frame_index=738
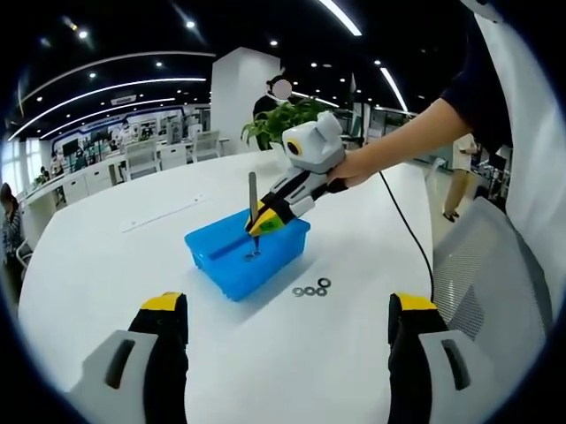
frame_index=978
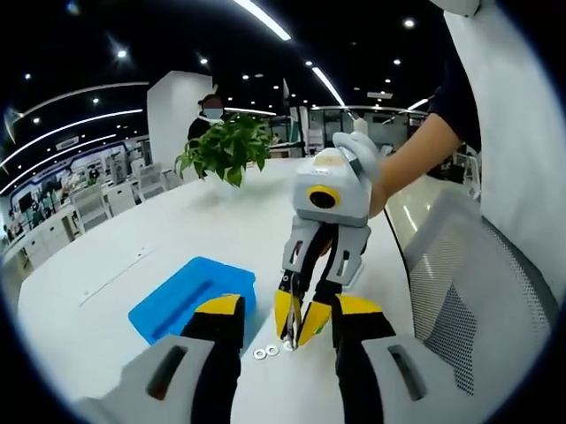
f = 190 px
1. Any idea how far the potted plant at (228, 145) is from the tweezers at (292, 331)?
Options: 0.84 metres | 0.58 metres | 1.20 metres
0.58 metres
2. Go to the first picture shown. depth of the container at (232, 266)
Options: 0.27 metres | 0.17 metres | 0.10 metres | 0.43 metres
0.27 metres
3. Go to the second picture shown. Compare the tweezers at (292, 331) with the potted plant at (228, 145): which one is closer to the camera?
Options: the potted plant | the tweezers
the tweezers
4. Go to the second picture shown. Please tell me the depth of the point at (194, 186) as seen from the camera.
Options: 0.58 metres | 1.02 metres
1.02 metres
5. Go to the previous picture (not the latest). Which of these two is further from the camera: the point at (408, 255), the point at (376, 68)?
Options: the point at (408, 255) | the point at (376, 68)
the point at (376, 68)
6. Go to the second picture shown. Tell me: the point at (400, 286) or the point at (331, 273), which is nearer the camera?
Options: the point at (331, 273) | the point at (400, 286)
the point at (331, 273)
